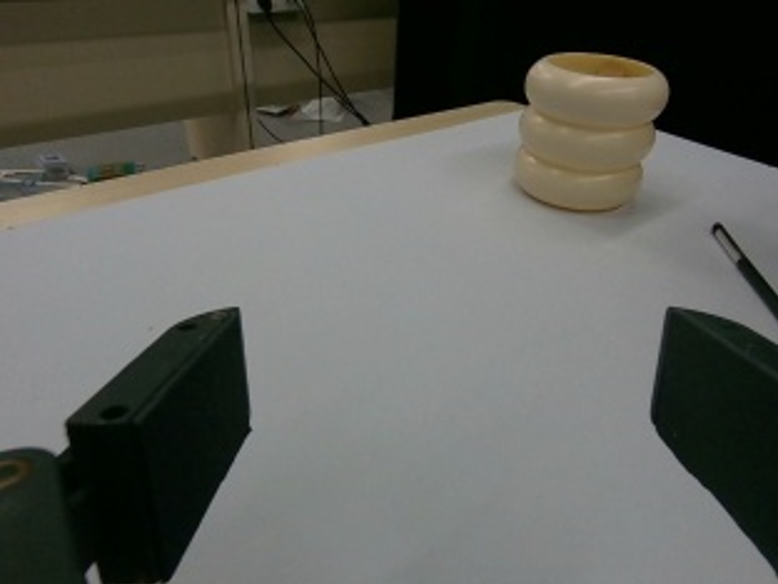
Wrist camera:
Is the cream ribbed holder at (597, 93) under 20 cm across?
Yes.

Would moving the cream ribbed holder at (597, 93) left or right bring it to the horizontal centre of the image?
Left.

